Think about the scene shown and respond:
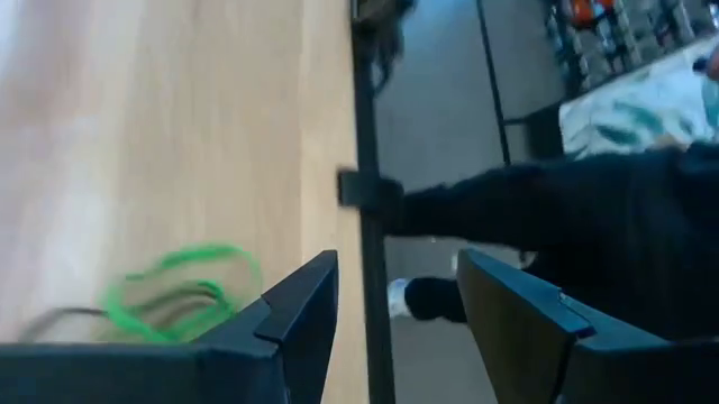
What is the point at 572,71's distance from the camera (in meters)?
2.896

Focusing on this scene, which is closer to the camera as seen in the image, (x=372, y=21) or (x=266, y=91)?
(x=266, y=91)

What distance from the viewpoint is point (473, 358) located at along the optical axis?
4.931 feet

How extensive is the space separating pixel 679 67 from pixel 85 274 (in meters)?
2.148

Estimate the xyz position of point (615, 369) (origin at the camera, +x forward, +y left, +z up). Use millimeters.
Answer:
(48, -34, -22)

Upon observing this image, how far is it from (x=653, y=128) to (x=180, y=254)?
6.517 ft

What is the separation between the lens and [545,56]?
288.3cm

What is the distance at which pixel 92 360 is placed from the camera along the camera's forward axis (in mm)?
35

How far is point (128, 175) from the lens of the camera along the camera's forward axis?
0.546ft

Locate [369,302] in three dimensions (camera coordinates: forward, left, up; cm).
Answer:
(23.1, -0.4, -6.1)

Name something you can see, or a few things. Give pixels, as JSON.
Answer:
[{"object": "green rubber band", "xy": [180, 293]}]

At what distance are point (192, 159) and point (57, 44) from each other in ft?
0.244

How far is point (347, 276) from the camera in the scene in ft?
0.743

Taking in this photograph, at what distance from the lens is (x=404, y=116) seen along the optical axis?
5.225ft

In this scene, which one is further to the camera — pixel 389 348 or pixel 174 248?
pixel 389 348

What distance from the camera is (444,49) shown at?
6.378 feet

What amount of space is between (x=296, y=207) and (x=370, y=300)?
0.248 feet

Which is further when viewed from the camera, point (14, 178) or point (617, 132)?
point (617, 132)
